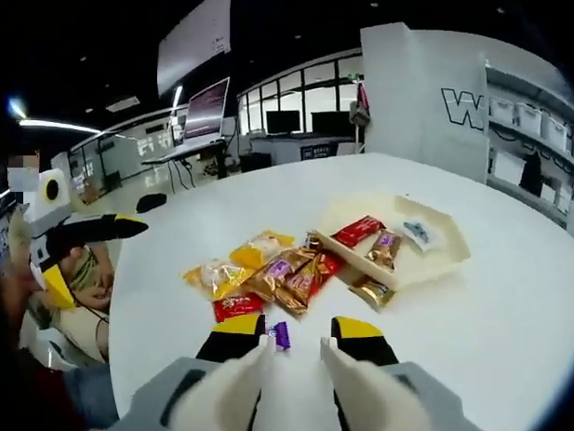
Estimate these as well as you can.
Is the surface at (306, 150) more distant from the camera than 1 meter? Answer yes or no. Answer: Yes.
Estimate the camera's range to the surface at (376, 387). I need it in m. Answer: Close to 0.037 meters.
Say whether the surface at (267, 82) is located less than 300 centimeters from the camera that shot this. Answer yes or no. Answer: No.
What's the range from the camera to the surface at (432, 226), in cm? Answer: The camera is 23.9 centimeters from the surface at (432, 226).
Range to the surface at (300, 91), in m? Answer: Maybe 3.929 meters.
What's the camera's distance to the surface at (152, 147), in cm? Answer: About 436.0 centimeters.
